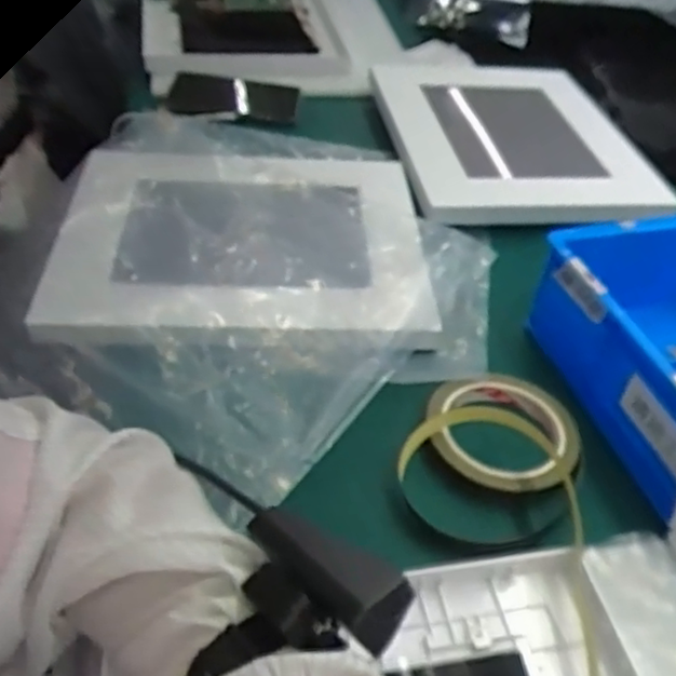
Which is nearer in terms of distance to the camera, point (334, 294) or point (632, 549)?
point (632, 549)

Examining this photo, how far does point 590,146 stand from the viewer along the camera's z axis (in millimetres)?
1043

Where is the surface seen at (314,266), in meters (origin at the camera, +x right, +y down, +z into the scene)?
(-0.019, -0.059, 0.590)

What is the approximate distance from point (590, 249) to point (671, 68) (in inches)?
30.59

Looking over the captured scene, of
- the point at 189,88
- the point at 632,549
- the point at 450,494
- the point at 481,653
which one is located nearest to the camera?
the point at 481,653

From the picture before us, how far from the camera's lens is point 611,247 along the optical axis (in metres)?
0.552

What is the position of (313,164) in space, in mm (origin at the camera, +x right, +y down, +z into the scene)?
(-25, -180, 743)

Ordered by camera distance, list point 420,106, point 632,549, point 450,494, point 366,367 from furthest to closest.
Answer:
1. point 420,106
2. point 366,367
3. point 450,494
4. point 632,549

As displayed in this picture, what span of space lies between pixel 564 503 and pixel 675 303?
24.1 centimetres

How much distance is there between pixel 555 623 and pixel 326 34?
108.3cm

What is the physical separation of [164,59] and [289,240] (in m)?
0.552

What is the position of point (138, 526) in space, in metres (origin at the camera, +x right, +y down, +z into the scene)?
(-0.085, 0.081, 0.307)

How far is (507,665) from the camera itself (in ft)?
1.176

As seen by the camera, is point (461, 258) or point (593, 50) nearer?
point (461, 258)

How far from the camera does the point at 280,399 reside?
1.557 ft

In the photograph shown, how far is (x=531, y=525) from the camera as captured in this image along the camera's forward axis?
0.428 metres

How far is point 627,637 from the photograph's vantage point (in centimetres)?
37.0

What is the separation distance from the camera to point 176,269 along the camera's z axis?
1.924 ft

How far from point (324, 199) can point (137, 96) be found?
34.9 centimetres

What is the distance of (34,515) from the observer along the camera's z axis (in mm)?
313

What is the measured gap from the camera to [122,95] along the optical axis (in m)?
0.890

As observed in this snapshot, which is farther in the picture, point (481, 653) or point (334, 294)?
point (334, 294)

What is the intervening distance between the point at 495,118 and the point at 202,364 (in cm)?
65.4
